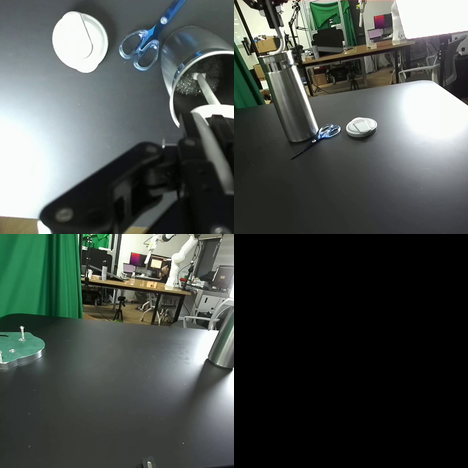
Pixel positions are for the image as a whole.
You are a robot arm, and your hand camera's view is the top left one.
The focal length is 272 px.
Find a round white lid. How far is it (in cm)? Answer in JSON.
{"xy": [79, 42], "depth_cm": 42.9}
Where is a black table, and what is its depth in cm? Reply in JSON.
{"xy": [123, 112], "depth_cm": 48.3}
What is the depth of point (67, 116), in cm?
48.7
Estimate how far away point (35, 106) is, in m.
0.482
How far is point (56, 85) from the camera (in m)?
0.468
